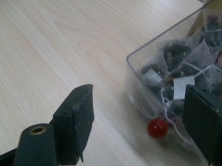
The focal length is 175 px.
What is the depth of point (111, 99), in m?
0.196
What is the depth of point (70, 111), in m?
0.070
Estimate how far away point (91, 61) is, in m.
0.228
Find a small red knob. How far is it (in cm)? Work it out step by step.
Location: (157, 129)
Endpoints: (157, 118), (157, 139)
Size in the image = 139 - 118 = 21 px
Real size ~ 1.7 cm
Distance = focal length * real size / size in the image = 175 * 1.7 / 21 = 14.2 cm
